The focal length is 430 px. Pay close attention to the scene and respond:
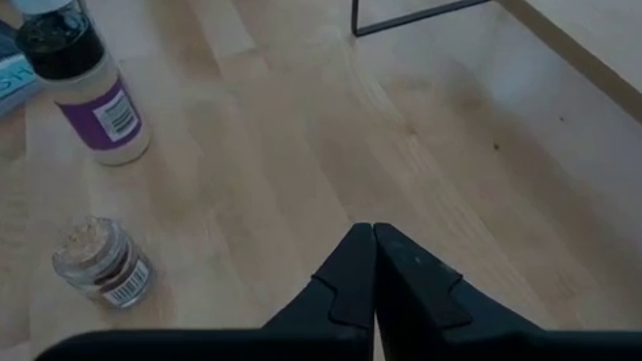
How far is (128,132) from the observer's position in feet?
1.074

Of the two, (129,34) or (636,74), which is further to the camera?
(129,34)

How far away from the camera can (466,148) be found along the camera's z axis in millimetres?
347

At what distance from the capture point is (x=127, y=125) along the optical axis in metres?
0.323

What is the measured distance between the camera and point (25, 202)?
32.7 cm

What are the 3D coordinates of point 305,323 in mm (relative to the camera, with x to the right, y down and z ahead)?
(-2, 20, 60)

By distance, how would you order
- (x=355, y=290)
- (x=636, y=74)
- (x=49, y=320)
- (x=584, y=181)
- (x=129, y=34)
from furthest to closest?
(x=129, y=34) → (x=584, y=181) → (x=49, y=320) → (x=636, y=74) → (x=355, y=290)

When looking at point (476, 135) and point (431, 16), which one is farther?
point (431, 16)

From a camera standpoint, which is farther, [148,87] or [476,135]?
[148,87]

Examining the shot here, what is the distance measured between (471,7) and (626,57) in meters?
0.310

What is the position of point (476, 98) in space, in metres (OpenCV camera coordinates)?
(0.140, -0.074, 0.380)

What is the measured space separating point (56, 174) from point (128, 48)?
0.517ft

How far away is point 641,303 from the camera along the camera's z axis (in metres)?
0.271

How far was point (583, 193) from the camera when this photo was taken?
0.319m

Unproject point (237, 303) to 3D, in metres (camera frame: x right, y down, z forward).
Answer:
(-0.053, 0.079, 0.278)

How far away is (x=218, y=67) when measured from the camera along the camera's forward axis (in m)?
0.410

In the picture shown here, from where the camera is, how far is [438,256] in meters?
0.293

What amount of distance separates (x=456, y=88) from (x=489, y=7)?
14.4 cm

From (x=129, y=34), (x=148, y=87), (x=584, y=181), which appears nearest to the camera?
(x=584, y=181)

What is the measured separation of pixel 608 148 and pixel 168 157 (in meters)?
0.361

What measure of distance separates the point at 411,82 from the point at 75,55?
26.9cm

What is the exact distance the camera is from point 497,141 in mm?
350

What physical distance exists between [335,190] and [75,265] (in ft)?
0.572
